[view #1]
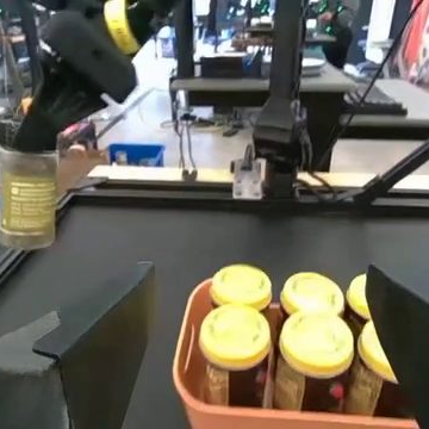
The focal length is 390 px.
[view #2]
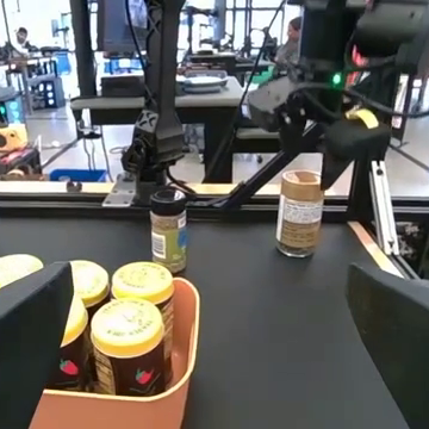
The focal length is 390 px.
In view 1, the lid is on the right.
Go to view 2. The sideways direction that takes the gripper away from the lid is right.
